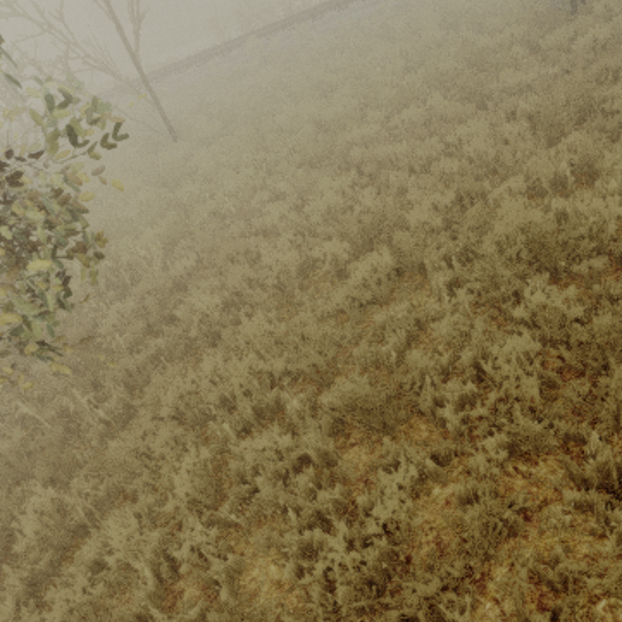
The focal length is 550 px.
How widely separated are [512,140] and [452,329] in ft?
12.4

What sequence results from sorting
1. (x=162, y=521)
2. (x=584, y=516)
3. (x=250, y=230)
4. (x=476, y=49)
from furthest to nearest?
(x=476, y=49) → (x=250, y=230) → (x=162, y=521) → (x=584, y=516)

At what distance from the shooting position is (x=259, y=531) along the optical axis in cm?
474

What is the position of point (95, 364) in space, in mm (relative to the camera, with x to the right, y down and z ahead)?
(-2712, 682, 7148)

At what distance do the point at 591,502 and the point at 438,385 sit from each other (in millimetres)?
1567

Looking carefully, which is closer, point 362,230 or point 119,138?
point 119,138

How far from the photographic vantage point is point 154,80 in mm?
23562

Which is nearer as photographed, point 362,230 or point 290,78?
point 362,230

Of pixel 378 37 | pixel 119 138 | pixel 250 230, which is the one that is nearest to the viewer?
pixel 119 138

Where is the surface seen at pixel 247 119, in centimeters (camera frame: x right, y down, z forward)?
(-156, -480, 1409)

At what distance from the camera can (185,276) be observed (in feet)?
28.4

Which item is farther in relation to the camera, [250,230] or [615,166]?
[250,230]

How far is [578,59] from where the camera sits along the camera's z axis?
913cm

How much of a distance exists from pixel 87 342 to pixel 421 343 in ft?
12.5

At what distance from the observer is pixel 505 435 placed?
4214mm

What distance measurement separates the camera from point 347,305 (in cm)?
611

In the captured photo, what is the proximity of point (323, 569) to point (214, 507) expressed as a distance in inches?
56.5

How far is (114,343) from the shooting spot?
7.13 m

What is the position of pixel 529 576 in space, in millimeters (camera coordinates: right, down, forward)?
(1477, 1785, 3589)

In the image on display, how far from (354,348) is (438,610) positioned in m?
3.15

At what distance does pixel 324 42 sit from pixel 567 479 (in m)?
17.6

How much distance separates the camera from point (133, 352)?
23.6ft

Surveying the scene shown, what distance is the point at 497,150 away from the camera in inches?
314
